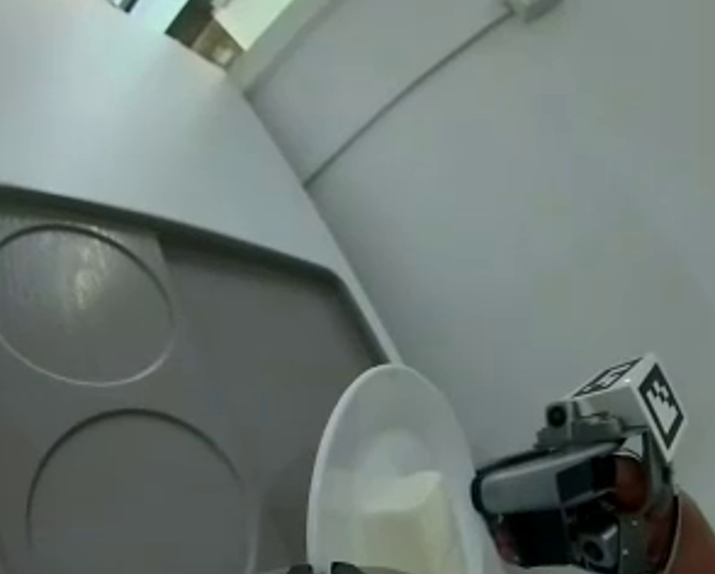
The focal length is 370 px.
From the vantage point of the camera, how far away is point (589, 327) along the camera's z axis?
1.599 feet

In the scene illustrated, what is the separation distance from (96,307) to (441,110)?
2.009ft

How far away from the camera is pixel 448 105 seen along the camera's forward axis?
24.01 inches

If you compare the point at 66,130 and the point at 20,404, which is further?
the point at 66,130

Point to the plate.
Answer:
[366,473]

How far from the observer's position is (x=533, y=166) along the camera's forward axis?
547mm

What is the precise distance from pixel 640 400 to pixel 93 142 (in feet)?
1.48

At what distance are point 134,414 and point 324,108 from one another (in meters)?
0.70

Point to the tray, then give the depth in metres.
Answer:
[108,424], 0.117 metres

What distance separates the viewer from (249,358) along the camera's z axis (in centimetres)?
21.9

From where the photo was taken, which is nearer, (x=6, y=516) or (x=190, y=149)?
(x=6, y=516)

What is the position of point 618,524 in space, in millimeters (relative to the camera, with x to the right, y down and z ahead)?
(191, 152, 199)

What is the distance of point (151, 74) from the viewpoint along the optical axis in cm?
45.8

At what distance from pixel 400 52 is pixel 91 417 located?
74.2 cm

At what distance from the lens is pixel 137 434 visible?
4.93 inches

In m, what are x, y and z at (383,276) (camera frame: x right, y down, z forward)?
(0.042, -0.019, 0.624)

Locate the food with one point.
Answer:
[409,531]

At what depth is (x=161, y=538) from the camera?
0.10 metres

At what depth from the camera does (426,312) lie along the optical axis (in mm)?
587

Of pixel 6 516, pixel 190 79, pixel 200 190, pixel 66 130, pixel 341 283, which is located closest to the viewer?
pixel 6 516
